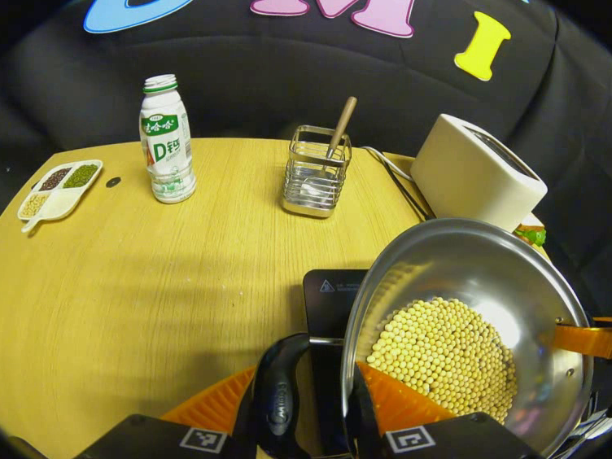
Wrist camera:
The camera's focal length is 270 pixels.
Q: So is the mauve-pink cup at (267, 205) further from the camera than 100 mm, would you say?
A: I don't see any mauve-pink cup in this image.
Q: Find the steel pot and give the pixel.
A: (466, 277)
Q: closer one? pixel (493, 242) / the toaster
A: pixel (493, 242)
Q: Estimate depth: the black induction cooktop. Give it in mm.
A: 208 mm
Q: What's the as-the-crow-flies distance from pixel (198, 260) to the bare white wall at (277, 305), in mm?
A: I can't tell, because I don't see any bare white wall.
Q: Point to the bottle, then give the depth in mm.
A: (165, 150), 276 mm
